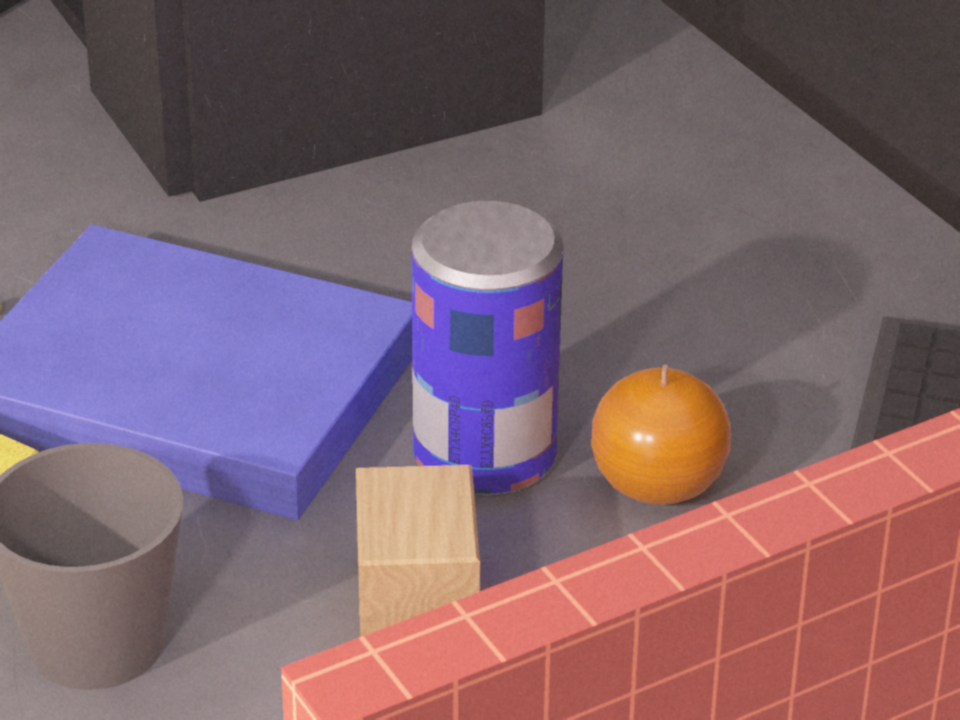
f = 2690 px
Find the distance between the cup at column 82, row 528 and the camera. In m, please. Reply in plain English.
The estimated depth of the cup at column 82, row 528 from the camera is 1.14 metres.

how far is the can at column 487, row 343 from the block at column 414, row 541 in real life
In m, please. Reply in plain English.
The estimated distance from the can at column 487, row 343 to the block at column 414, row 541 is 0.10 metres.

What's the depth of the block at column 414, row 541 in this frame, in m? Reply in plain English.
The distance between the camera and the block at column 414, row 541 comes out to 1.11 metres.

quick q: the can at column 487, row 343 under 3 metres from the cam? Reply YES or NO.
YES

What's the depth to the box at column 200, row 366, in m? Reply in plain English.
The camera sees the box at column 200, row 366 at a depth of 1.25 metres.

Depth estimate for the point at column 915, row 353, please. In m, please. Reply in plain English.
In this image, the depth of the point at column 915, row 353 is roughly 1.28 metres.

